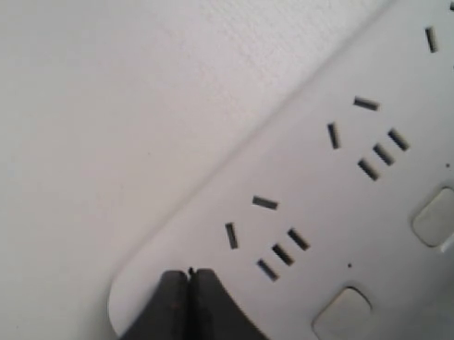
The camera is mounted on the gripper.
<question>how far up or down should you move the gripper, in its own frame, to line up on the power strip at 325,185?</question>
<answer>3.0 centimetres up</answer>
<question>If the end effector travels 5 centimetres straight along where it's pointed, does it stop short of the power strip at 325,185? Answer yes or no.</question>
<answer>no</answer>
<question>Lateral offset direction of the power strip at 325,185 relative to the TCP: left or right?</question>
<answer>right</answer>
